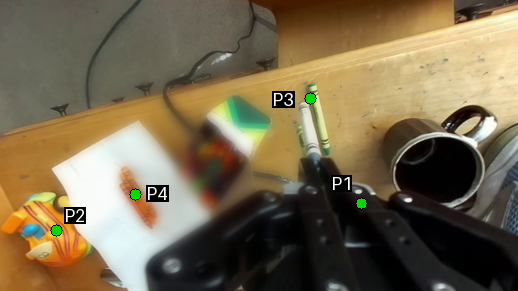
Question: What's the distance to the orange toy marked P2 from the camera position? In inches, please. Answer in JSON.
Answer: {"answer_in": 17.4}

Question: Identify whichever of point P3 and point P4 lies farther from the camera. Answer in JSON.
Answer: {"answer": "point P4"}

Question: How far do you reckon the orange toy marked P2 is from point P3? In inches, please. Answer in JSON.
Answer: {"answer_in": 16.3}

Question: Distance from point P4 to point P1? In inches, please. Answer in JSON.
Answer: {"answer_in": 15.4}

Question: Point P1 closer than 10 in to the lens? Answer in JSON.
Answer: {"answer": true}

